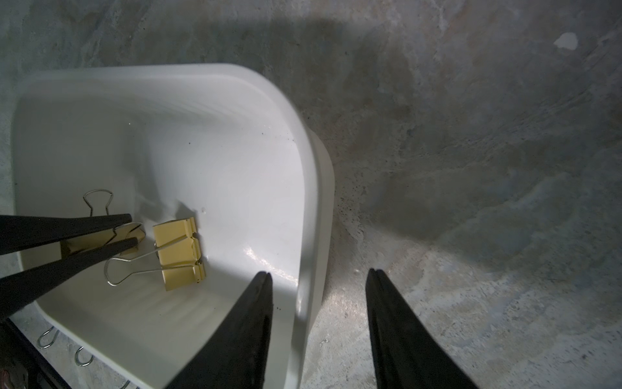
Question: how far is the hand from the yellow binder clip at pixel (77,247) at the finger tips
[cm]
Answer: 20.5 centimetres

